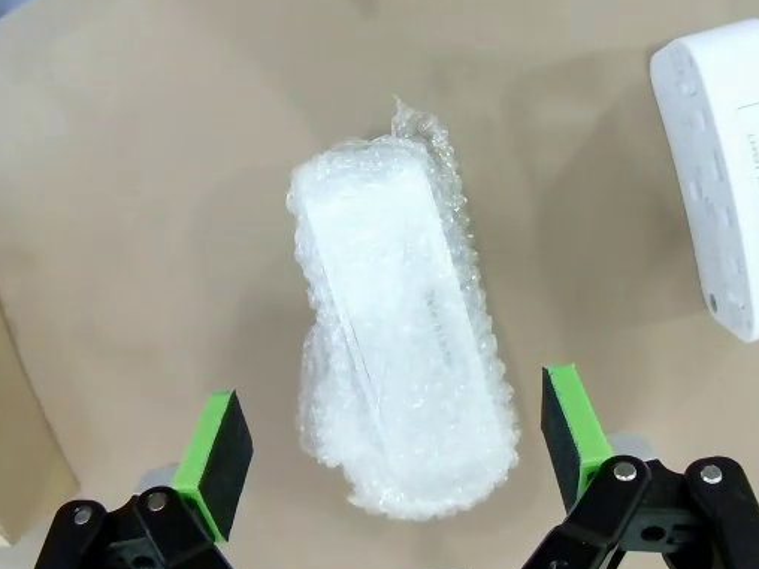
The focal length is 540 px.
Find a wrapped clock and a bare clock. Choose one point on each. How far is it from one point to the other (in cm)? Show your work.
Wrapped clock: pixel (404, 318), depth ≈ 19.8 cm
Bare clock: pixel (744, 178), depth ≈ 18.0 cm
Difference across the image ≈ 14.4 cm
Depth difference = 19.8 - 18.0 = 1.8 cm
Total distance = sqrt(difference across the image^2 + depth difference^2) = sqrt(14.4^2 + 1.8^2) = 14.5 cm
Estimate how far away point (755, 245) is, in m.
0.182
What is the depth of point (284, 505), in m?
0.308
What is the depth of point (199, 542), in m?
0.082
